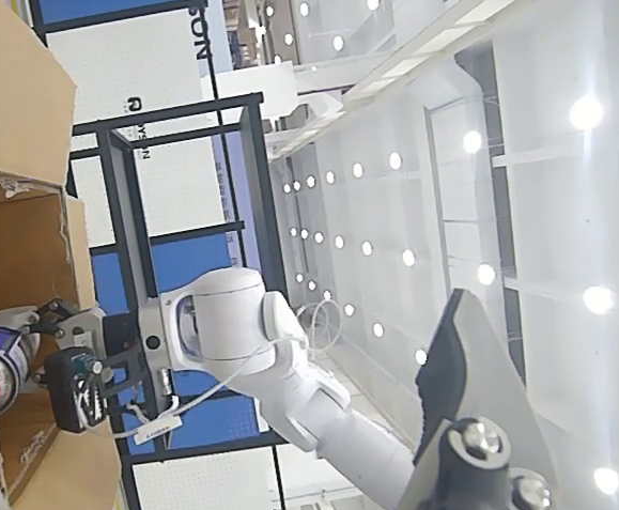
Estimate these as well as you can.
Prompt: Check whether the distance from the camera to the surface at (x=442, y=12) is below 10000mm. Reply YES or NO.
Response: YES

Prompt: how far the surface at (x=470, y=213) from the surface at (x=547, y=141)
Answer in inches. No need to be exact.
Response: About 40in apart.

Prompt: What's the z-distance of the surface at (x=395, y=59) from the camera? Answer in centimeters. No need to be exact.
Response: Somewhere near 555cm.

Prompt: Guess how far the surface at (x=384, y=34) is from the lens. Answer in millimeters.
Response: That's 5783mm.

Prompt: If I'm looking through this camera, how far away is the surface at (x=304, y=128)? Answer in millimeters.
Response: Roughly 6515mm.

